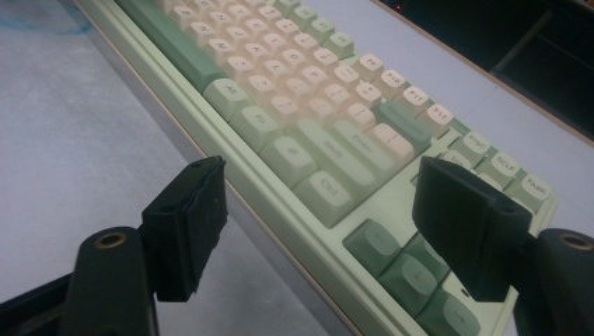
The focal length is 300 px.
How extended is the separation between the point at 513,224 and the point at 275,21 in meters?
0.194

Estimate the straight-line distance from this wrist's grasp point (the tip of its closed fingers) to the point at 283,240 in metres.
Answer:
0.036

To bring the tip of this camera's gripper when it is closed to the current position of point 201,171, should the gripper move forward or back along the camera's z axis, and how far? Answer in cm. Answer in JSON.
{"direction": "back", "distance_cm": 2.5}

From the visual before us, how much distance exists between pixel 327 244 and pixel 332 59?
125 millimetres

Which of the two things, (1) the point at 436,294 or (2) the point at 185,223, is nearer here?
(2) the point at 185,223

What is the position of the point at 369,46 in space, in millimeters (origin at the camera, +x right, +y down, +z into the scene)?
(81, -129, 320)

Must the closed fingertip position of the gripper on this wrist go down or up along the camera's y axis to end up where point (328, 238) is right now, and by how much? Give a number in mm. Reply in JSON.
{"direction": "down", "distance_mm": 25}

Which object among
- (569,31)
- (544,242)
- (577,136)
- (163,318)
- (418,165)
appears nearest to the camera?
(544,242)

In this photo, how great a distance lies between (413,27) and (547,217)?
369 millimetres

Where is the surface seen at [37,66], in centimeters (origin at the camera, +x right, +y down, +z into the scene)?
(-13.6, -5.4, 15.9)

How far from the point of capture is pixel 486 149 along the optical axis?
17.3 cm

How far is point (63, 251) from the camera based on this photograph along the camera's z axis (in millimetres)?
108

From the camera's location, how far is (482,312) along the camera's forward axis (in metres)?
0.106

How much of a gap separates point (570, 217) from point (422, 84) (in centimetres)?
16.4

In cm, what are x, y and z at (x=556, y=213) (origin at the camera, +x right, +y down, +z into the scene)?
(20.0, 3.4, 22.7)

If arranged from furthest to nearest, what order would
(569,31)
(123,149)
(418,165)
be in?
1. (569,31)
2. (418,165)
3. (123,149)

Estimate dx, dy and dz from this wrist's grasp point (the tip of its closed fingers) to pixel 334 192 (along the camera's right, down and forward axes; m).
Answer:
(0.008, 0.007, 0.018)

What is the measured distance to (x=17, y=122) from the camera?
0.135m

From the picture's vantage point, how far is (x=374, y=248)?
0.380 feet

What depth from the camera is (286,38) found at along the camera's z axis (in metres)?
0.203

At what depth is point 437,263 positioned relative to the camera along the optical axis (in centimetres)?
12.2

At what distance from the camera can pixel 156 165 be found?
0.143 m

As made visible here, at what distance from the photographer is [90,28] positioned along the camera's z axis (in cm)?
19.3

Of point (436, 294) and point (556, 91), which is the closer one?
point (436, 294)

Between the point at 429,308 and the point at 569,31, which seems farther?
the point at 569,31

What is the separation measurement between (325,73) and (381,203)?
3.68 inches

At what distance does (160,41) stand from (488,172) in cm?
19.8
